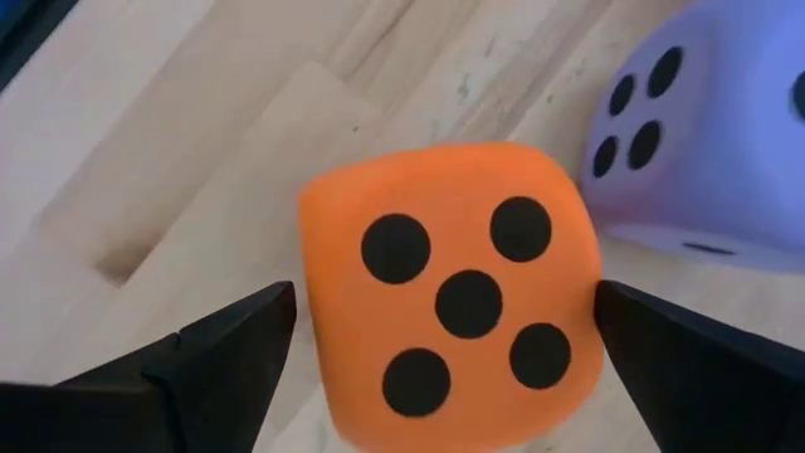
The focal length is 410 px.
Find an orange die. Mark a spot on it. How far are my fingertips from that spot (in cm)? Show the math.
Where the fingertips would meet: pixel (444, 299), depth ≈ 10.9 cm
Orange die: pixel (452, 302), depth ≈ 10.0 cm
Ahead = object depth - fingertip depth = 10.0 - 10.9 = -0.9 cm
Right of the fingertips ≈ 0.1 cm
Down from the fingertips ≈ -0.1 cm
Distance = sqrt(ahead^2 + right^2 + down^2) = sqrt((-0.9)^2 + 0.1^2 + (-0.1)^2) = 0.9 cm
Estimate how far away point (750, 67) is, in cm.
10.7
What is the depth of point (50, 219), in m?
0.173
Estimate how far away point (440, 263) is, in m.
0.100
